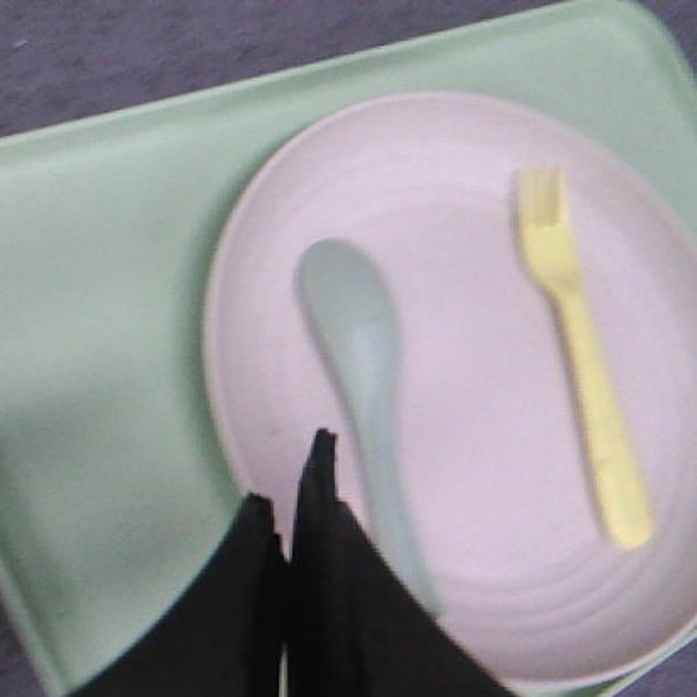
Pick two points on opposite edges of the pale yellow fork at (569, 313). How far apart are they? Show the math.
Real span ≈ 16.0 cm
Edge pixels: (530, 167), (632, 546)
Span in the image = √((632 - 530)² + (546 - 167)²) = 392 px
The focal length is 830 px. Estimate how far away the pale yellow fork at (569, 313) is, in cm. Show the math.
Distance = focal length · real span / span in the image = 830 · 16.0 / 392 = 33.9 cm
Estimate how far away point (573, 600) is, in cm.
31.8
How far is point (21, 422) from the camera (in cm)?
27.0
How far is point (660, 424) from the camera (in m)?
0.35
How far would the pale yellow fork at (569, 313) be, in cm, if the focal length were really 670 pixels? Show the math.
Distance = focal length · real span / span in the image = 670 · 16.0 / 392 = 27.3 cm
